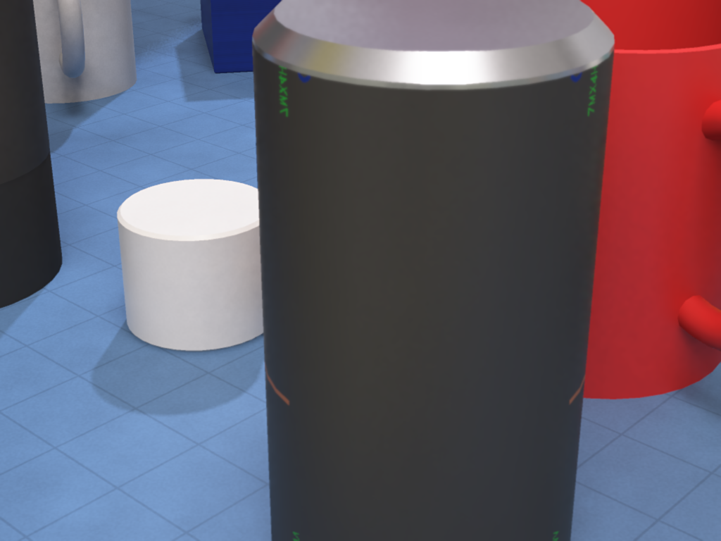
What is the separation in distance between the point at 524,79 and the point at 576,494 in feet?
0.43

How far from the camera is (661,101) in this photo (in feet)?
0.98

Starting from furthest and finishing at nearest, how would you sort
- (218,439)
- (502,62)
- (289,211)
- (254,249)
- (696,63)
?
(254,249), (218,439), (696,63), (289,211), (502,62)

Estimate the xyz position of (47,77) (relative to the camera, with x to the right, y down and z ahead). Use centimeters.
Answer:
(-14.5, -8.9, 56.9)

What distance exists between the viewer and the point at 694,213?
0.32 metres

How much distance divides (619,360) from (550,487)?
0.312ft

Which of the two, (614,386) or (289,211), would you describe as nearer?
(289,211)

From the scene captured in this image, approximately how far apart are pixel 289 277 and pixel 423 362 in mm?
29

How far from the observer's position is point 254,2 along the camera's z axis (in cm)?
60.6

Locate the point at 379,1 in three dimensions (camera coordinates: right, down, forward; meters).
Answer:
(0.004, -0.050, 0.230)

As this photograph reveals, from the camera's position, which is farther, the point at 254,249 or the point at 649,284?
the point at 254,249

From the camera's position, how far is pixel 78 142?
52.5cm

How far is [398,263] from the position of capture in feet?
0.69

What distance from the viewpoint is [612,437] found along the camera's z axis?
1.042 ft

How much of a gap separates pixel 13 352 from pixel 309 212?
17.4 cm

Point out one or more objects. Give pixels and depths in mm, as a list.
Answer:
- cylinder [192, 264]: 346 mm

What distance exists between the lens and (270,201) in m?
0.23

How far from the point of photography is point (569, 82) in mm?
204
